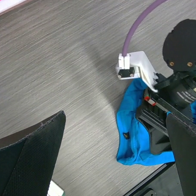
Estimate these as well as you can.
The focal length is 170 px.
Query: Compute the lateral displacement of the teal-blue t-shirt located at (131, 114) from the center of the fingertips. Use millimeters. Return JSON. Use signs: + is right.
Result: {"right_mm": 30}
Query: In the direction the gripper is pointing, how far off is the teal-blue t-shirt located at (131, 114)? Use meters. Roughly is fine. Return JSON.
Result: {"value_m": 0.14}
